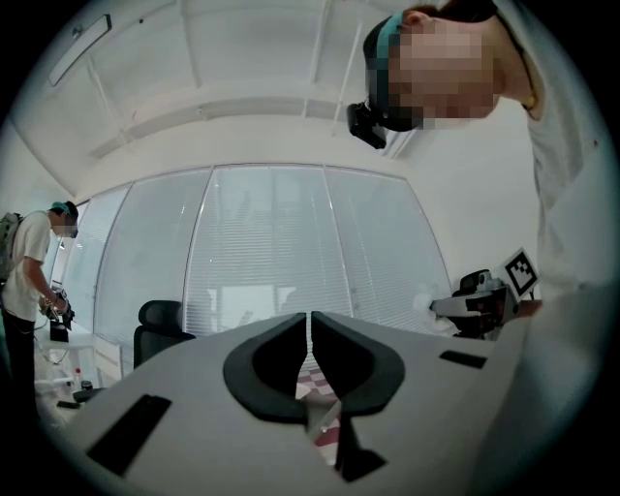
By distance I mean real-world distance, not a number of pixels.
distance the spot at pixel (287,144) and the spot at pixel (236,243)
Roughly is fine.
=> 123 cm
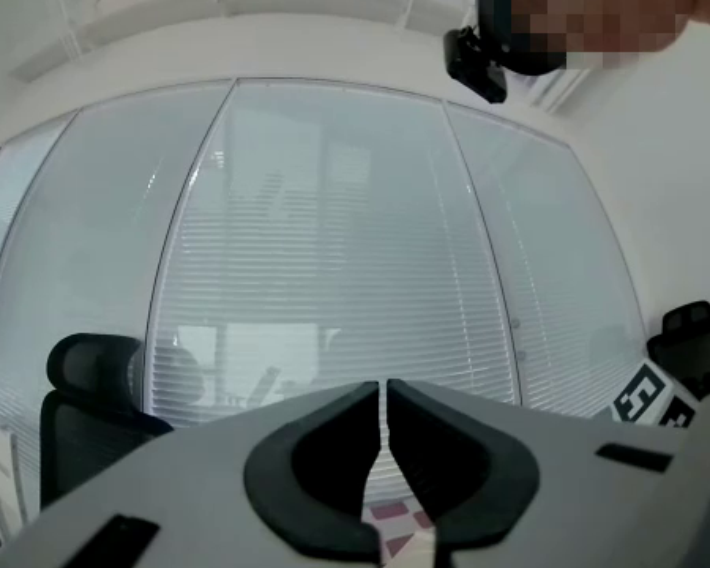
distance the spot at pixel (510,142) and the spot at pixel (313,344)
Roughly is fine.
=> 143 cm
